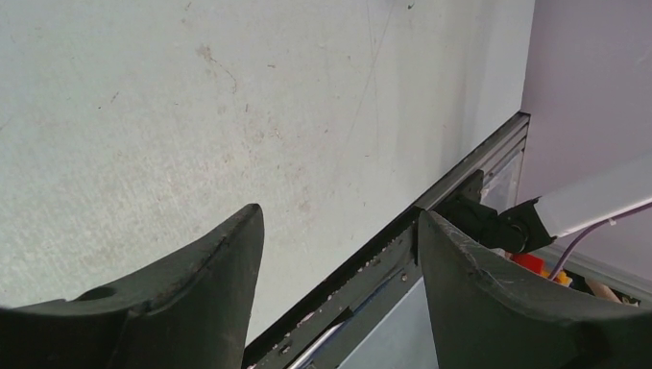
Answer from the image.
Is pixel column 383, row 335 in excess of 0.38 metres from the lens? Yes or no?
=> Yes.
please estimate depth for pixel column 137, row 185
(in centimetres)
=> Its depth is about 26.8 centimetres.
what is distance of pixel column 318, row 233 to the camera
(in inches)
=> Looks like 16.6 inches.
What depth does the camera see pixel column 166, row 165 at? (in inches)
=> It's roughly 10.9 inches from the lens.
